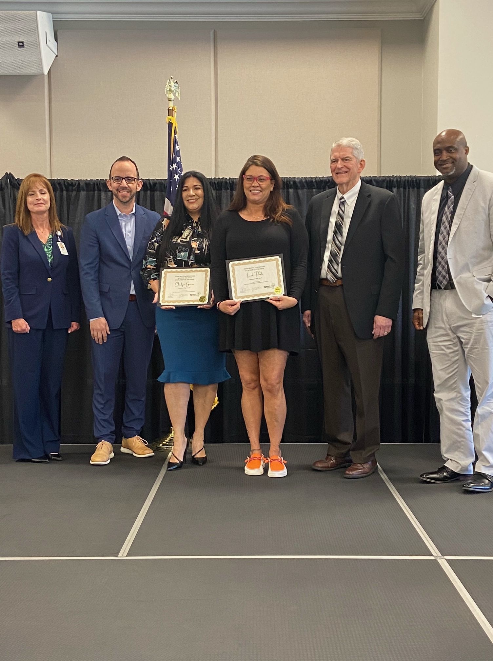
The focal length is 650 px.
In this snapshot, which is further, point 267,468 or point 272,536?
point 267,468

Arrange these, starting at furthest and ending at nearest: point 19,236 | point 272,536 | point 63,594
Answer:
point 19,236, point 272,536, point 63,594

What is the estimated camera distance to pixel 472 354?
328cm

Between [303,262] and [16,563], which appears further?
[303,262]

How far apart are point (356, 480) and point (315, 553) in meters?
1.02

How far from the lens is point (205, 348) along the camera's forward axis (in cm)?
359

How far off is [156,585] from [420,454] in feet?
7.53

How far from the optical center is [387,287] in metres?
3.33

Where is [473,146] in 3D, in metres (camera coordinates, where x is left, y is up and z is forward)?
(-1.60, 1.30, 4.57)

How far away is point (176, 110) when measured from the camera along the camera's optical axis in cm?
448

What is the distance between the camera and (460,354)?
3346 millimetres

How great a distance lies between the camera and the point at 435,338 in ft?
11.2

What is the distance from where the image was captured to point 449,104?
4645 millimetres

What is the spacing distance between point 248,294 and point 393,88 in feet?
8.95

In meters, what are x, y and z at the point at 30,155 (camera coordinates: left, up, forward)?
(1.71, 1.38, 5.13)

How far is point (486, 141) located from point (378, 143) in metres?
0.87

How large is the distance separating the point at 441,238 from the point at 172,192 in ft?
5.57

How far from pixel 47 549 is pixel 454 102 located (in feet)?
13.0

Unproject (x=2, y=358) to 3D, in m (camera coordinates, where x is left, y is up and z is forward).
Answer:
(1.70, -0.20, 4.53)

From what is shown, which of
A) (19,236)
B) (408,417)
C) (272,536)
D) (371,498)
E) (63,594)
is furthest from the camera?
(408,417)

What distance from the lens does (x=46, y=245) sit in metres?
3.84

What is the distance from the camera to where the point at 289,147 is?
16.9ft

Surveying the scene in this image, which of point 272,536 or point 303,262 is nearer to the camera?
point 272,536
